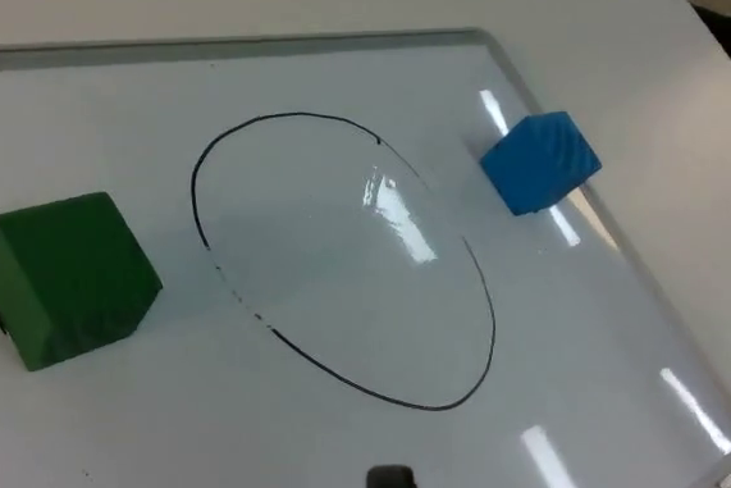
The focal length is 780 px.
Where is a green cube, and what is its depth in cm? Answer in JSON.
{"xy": [72, 283], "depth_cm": 30.5}
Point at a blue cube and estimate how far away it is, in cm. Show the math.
Pixel: (544, 158)
Opposite edges: (515, 127), (562, 196)
Apparent size = sqrt((562 - 515)^2 + (196 - 127)^2) = 83 px
Actual size: about 5.6 cm
Depth = focal length * actual size / apparent size = 780 * 5.6 / 83 = 52.6 cm
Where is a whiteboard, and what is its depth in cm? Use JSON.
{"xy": [188, 459], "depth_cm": 35.0}
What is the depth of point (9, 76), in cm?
40.5
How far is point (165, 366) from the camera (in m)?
0.366
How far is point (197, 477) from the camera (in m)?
0.347
